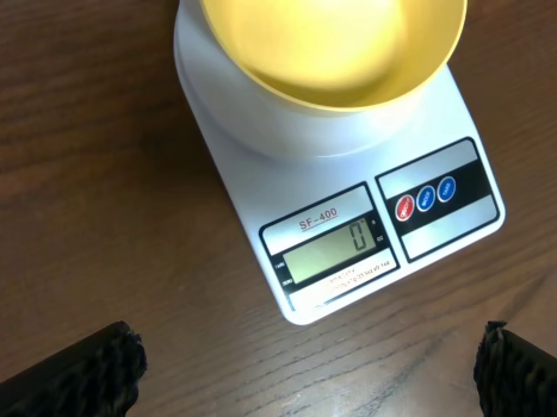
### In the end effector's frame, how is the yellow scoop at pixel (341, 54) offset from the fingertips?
Right by 1.5 centimeters, up by 5.8 centimeters, forward by 15.4 centimeters.

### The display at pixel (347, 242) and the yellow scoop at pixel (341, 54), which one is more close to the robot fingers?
The display.

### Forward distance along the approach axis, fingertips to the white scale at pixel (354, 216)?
12.9 centimeters.

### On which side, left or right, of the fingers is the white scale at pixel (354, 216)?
Right.

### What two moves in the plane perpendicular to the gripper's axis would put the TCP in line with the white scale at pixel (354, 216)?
Right by 2.3 centimeters, down by 2.7 centimeters.

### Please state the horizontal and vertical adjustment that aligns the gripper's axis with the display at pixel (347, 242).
Right by 1.9 centimeters, down by 4.0 centimeters.

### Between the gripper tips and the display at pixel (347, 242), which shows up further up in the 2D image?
The display at pixel (347, 242).

